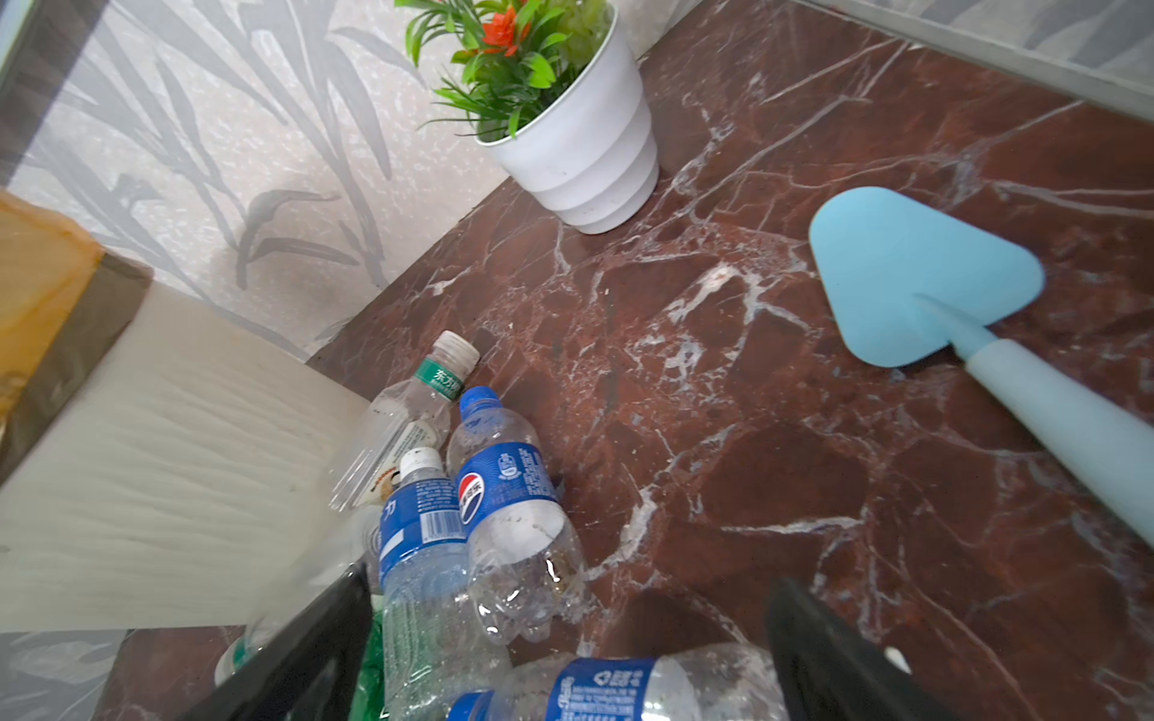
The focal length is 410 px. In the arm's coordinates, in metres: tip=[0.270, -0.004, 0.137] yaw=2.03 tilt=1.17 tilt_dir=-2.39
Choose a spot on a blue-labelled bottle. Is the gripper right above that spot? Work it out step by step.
Blue-labelled bottle: pixel (442, 662)
Spot straight below the gripper: (724, 628)
Gap right in the image ≈ -0.122 m
Gap up in the image ≈ -0.011 m
Image right, in the arm's axes = (cos(yaw), sin(yaw)) = (cos(2.03), sin(2.03)) = (-0.443, 0.896)
Image up, in the arm's axes = (-sin(yaw), cos(yaw)) = (-0.896, -0.443)
Move = gap right * image right + gap up * image up = -0.122 * (-0.443, 0.896) + (-0.011) * (-0.896, -0.443) = (0.064, -0.104) m
Goal = tip + move = (0.270, -0.004) + (0.064, -0.104) = (0.334, -0.108) m
Distance to move = sqrt(0.064^2 + (-0.104)^2) = 0.122 m
Lined up (within 0.02 m)? 0.122 >= 0.02, so no
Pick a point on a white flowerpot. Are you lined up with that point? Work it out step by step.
White flowerpot: pixel (583, 156)
Spot straight below the gripper: (724, 628)
Gap right in the image ≈ -0.013 m
Gap up in the image ≈ 0.263 m
Image right, in the arm's axes = (cos(yaw), sin(yaw)) = (cos(2.03), sin(2.03)) = (-0.443, 0.896)
Image up, in the arm's axes = (-sin(yaw), cos(yaw)) = (-0.896, -0.443)
Move = gap right * image right + gap up * image up = -0.013 * (-0.443, 0.896) + 0.263 * (-0.896, -0.443) = (-0.230, -0.128) m
Goal = tip + move = (0.270, -0.004) + (-0.230, -0.128) = (0.040, -0.132) m
Distance to move = sqrt((-0.230)^2 + (-0.128)^2) = 0.263 m
Lined up (within 0.02 m)? 0.263 >= 0.02, so no
